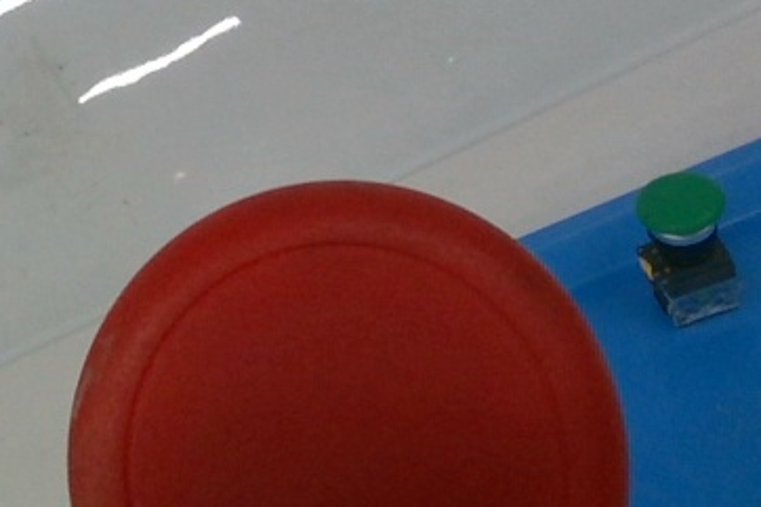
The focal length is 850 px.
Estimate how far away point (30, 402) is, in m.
0.605
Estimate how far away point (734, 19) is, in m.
0.574
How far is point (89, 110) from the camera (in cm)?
60.9
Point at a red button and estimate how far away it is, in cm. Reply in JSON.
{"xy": [347, 438], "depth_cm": 6.2}
